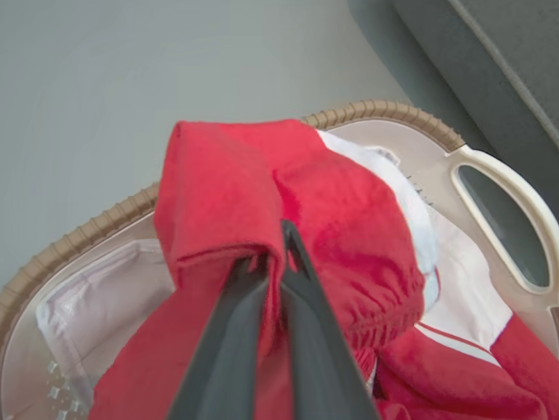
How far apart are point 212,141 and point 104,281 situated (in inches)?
4.23

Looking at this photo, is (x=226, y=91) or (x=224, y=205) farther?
(x=226, y=91)

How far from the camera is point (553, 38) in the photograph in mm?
259

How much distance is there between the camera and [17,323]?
13.6cm

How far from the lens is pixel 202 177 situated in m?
0.101

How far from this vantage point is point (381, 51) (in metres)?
0.426

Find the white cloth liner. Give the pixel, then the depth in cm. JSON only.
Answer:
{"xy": [102, 310], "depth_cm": 17.0}

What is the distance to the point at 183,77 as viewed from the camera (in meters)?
0.349

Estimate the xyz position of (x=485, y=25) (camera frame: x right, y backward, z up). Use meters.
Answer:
(0.184, -0.295, 0.165)

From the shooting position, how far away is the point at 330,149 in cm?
16.9

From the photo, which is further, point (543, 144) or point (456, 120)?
point (456, 120)

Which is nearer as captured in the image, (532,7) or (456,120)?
(532,7)

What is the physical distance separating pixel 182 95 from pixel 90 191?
0.135 m

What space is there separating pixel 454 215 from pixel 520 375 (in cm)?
10.7

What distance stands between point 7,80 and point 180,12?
19.5cm

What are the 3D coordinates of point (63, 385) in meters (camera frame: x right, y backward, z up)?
(-0.109, -0.157, -0.089)

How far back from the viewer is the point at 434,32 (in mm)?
349

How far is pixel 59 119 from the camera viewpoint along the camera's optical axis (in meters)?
0.305
